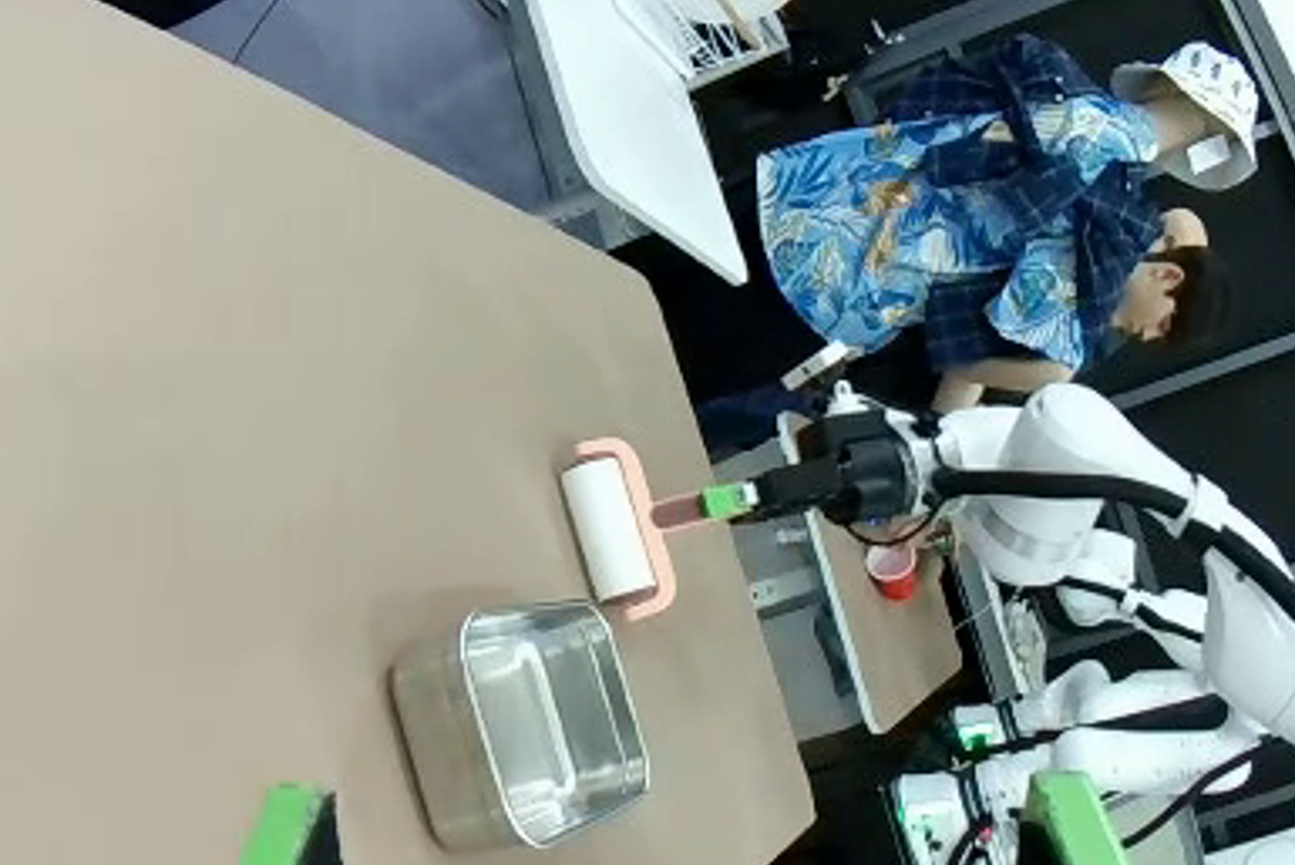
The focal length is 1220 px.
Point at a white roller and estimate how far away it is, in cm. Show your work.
Position in the image: (613, 550)
Opposite edges: (587, 464), (627, 596)
Size in pixels = √((627 - 587)² + (596 - 464)²) = 138 px
True size ≈ 9.9 cm
Distance = focal length · true size / size in pixels = 1220 · 9.9 / 138 = 87.5 cm
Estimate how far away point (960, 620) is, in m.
2.880
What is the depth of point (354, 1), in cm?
258.3
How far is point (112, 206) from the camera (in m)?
0.530
